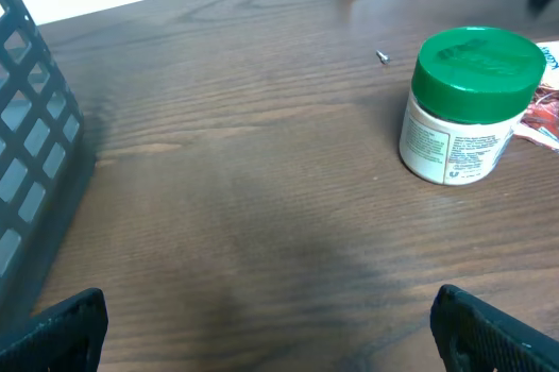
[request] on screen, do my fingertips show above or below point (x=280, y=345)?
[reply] Above.
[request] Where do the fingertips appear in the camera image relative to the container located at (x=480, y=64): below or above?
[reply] Below.
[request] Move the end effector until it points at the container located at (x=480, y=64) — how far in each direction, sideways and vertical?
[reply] Right 0.122 meters, up 0.047 meters.
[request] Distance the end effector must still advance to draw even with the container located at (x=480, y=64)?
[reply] 0.132 meters.
